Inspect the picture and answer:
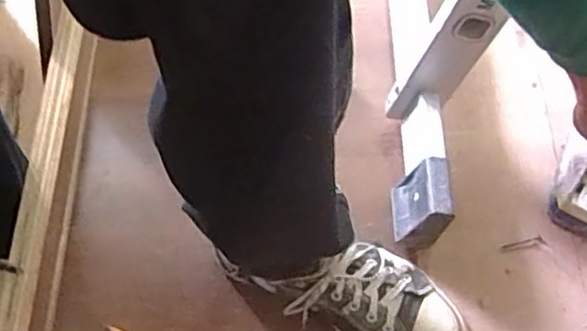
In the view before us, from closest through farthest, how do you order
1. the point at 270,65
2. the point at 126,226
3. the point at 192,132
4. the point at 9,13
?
the point at 270,65 → the point at 192,132 → the point at 126,226 → the point at 9,13

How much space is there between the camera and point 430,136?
2.364 ft

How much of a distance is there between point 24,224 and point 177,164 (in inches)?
12.19

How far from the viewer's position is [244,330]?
2.247ft

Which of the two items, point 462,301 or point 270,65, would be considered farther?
point 462,301

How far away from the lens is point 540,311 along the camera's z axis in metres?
0.684

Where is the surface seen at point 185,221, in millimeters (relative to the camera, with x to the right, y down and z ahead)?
(-130, 68, 763)

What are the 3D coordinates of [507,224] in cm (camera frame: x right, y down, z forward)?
(25.0, 7.0, 73.5)

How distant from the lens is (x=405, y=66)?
85.2 cm

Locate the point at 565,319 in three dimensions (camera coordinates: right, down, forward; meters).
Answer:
(0.299, 0.169, 0.683)

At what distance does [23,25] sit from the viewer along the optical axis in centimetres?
140.9

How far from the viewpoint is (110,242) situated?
2.493ft

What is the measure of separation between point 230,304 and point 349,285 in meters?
0.145

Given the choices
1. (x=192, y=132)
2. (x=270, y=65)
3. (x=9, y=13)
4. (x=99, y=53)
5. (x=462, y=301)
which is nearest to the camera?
(x=270, y=65)

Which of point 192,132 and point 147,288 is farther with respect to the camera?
point 147,288

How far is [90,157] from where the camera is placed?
816 millimetres

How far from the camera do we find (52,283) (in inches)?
28.53

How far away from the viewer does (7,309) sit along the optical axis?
0.672 m

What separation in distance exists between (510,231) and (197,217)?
1.194ft

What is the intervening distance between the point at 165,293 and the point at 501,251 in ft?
1.275

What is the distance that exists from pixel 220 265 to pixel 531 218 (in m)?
0.367

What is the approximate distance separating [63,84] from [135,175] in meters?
0.147

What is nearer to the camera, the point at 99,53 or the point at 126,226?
the point at 126,226
